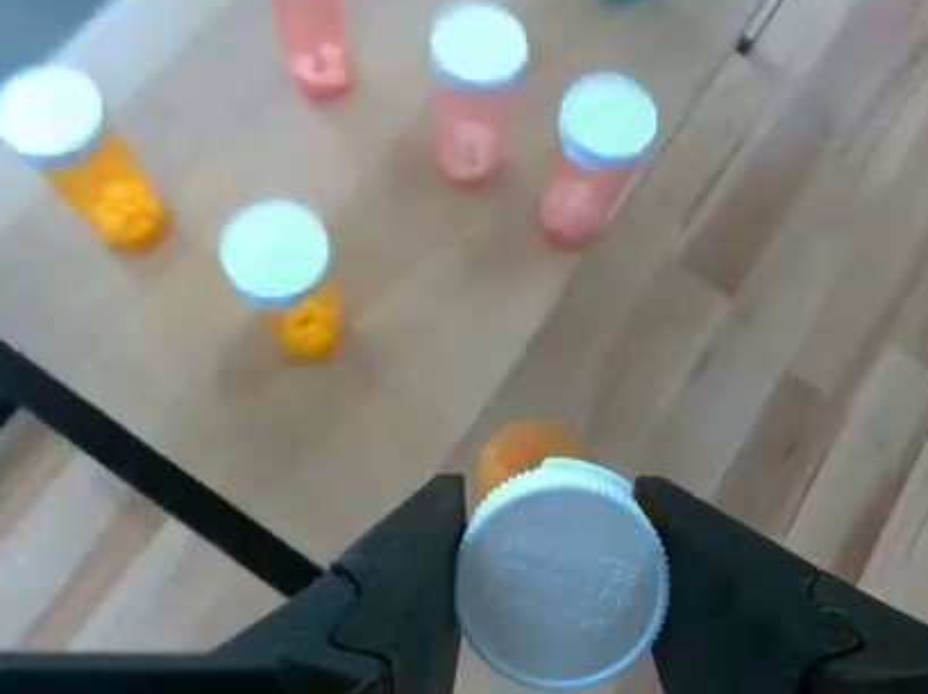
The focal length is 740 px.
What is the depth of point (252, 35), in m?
0.269
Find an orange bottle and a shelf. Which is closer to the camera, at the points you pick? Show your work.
Orange bottle: pixel (557, 565), depth: about 8.8 cm
Shelf: pixel (241, 459), depth: about 23.0 cm
Depths: 8.8 < 23.0
Answer: orange bottle
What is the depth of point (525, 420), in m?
0.392
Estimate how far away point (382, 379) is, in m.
0.241
